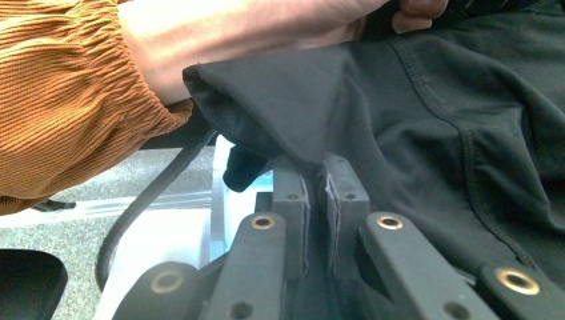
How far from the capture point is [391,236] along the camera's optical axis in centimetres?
6.4

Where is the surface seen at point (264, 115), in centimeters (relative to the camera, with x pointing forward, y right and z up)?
(10.7, -0.6, 1.6)

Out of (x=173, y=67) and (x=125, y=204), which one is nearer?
(x=173, y=67)

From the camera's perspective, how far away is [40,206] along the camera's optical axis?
3.733 feet

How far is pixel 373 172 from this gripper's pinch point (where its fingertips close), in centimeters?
4.0

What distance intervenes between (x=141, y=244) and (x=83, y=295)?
85.7cm

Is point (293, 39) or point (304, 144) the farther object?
point (293, 39)

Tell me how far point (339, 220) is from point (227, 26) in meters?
0.127

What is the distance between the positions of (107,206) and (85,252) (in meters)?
0.222

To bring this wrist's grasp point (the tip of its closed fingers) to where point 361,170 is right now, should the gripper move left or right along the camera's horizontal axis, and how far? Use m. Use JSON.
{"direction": "right", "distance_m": 0.028}

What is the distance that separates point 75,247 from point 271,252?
1.278 metres

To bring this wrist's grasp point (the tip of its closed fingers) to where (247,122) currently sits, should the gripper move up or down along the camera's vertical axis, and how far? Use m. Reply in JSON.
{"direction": "up", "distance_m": 0.022}

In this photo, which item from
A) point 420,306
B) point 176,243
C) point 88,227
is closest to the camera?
point 420,306

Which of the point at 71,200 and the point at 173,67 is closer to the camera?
the point at 173,67

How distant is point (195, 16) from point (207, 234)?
0.227 metres

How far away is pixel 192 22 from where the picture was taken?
6.16 inches

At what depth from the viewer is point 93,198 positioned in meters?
1.236

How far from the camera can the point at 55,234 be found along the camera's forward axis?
42.79 inches

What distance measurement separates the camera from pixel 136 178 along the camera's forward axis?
53.15 inches

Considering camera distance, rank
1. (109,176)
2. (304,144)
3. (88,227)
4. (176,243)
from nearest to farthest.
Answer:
1. (304,144)
2. (176,243)
3. (88,227)
4. (109,176)

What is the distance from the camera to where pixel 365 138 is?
5.43 inches

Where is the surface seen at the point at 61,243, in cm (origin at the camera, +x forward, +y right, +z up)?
(105.9, -81.1, -30.9)

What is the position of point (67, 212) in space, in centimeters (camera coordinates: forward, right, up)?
(116.9, -87.4, -21.6)

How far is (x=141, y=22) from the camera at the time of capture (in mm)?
157

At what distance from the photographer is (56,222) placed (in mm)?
1129

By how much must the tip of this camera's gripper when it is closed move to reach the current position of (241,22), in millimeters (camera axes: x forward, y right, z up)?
(43, -30, 81)

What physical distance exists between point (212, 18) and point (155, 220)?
246 millimetres
